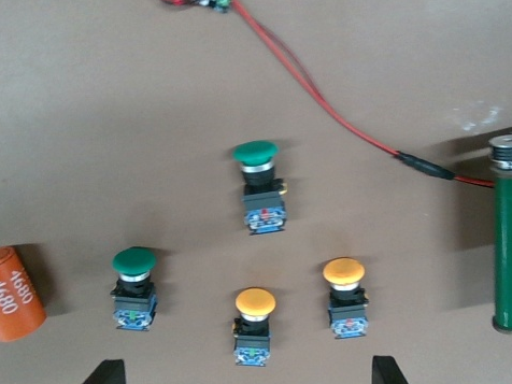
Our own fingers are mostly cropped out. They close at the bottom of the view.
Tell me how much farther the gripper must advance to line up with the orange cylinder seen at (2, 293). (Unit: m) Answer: roughly 0.210 m
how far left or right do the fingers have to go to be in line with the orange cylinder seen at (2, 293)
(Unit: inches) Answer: left by 9.5 in
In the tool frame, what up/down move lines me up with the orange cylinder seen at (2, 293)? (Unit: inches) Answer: down by 1.3 in
